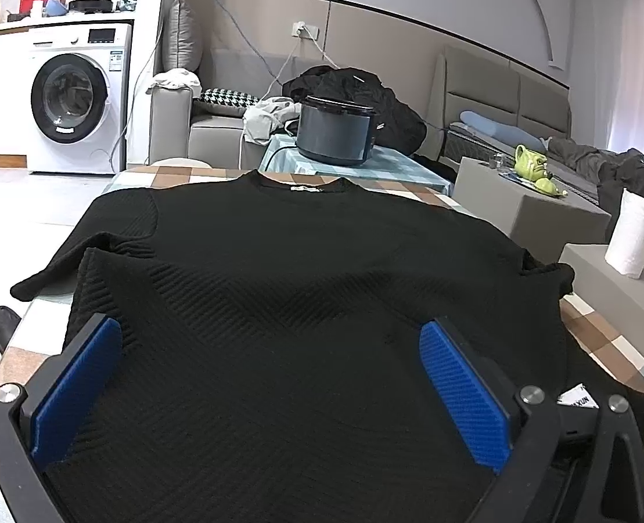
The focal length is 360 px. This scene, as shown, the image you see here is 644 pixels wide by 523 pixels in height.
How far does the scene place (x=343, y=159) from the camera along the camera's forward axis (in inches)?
63.29

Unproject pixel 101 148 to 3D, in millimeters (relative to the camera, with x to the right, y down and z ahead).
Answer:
(-1499, -758, 2013)

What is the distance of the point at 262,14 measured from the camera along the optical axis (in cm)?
209.9

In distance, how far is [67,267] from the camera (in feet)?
1.21

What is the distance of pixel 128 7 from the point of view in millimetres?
1729

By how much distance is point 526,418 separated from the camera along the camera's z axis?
7.6 cm

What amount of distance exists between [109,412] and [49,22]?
2.81m

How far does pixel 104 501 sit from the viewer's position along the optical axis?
161 millimetres

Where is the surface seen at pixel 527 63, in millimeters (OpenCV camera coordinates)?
(2367, -2028, 2981)

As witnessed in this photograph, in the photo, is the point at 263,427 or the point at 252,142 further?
the point at 252,142

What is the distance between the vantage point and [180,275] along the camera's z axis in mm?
401

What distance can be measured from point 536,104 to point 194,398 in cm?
421.1

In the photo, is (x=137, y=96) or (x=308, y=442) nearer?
(x=308, y=442)

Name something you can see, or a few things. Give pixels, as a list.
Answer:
- dark rice cooker [335, 132]

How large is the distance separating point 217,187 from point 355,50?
7.703 ft

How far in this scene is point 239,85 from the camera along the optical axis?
7.556 ft

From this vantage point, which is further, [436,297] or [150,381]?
[436,297]

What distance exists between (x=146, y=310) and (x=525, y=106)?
4015mm
